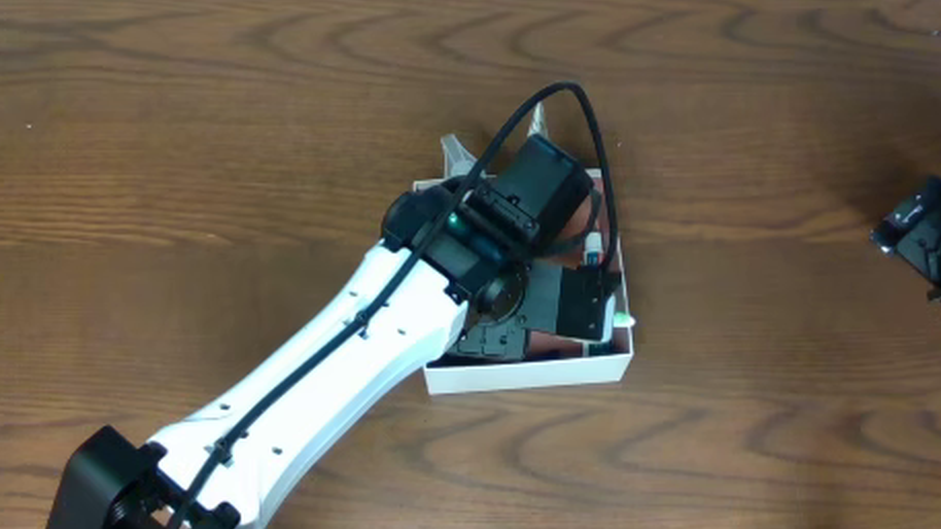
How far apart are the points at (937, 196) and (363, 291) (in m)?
0.484
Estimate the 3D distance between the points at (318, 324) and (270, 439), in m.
0.070
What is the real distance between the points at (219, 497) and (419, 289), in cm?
15.5
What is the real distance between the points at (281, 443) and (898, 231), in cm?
53.6
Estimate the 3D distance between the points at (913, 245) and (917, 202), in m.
0.042
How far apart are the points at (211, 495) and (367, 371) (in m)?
0.101
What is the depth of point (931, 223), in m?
0.713
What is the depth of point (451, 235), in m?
0.539
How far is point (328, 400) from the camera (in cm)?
46.9
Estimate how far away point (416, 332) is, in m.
0.503
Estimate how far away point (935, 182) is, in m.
0.733
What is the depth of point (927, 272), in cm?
71.2
